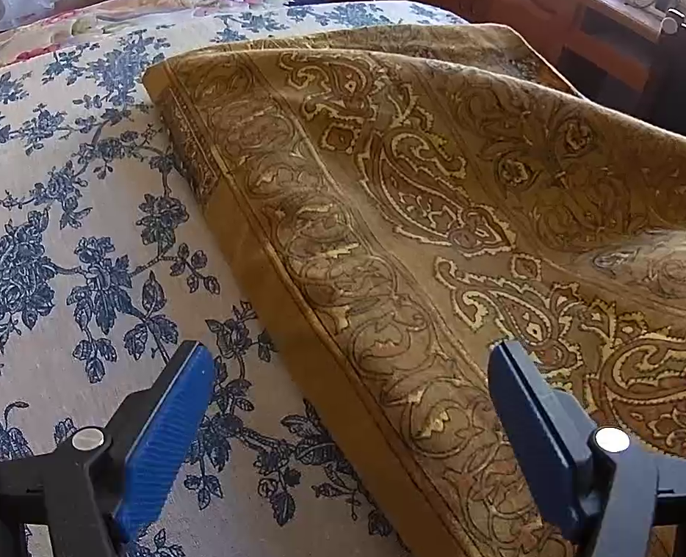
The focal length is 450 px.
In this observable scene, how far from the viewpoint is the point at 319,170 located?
0.696ft

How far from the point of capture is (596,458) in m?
0.07

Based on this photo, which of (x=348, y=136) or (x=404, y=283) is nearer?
(x=404, y=283)

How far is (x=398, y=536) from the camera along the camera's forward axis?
0.442ft

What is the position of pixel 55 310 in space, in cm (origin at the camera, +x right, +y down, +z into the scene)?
(-12.1, 1.6, 16.5)

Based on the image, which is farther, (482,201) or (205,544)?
(482,201)

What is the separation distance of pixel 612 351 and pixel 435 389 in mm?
82

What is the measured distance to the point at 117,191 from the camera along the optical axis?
0.21 meters

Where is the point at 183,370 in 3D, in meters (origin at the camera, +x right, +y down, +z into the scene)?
(-0.036, 0.022, 0.099)

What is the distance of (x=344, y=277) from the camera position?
17.3 cm

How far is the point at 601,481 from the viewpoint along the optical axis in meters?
0.07

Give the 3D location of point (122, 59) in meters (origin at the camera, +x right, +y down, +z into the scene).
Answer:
(-0.178, -0.171, 0.303)

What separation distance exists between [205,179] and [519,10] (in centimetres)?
145.8

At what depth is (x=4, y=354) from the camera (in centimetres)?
14.8

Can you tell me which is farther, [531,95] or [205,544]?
[531,95]

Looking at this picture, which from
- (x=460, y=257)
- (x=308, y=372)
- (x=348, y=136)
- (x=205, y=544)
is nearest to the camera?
(x=205, y=544)

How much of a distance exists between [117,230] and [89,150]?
7.3 centimetres

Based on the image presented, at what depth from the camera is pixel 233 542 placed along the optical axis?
0.13 meters

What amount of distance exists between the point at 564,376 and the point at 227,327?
13.3 cm

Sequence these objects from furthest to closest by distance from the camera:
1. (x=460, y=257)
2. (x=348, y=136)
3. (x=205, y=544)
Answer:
(x=348, y=136) → (x=460, y=257) → (x=205, y=544)

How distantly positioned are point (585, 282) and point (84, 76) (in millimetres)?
359

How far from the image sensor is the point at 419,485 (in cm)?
12.8

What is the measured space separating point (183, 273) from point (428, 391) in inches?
4.43
